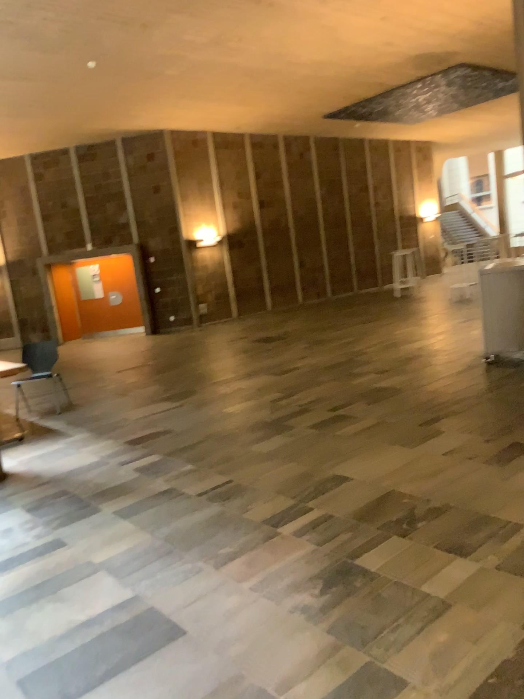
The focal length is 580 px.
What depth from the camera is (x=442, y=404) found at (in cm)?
489

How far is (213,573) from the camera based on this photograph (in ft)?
8.98

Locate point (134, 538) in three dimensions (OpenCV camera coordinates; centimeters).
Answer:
(-72, 106, 322)

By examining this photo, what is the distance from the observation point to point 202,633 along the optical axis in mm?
2301

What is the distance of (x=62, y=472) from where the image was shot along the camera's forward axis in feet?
14.4

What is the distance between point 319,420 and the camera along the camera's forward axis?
4883 millimetres

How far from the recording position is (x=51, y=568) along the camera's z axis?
9.91ft

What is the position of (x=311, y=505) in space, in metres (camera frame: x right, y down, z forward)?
(0.28, 0.91, 3.33)

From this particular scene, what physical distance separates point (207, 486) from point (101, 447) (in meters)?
1.45

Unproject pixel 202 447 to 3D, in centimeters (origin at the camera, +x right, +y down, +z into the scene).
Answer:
(-49, 80, 462)

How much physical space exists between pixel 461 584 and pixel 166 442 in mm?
2964

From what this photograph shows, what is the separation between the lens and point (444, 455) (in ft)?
12.5

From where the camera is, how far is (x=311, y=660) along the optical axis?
2.06m

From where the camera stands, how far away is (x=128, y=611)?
2520 millimetres

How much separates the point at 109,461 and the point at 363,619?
2774 millimetres

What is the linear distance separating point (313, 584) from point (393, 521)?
67 cm

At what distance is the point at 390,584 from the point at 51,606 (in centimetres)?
153
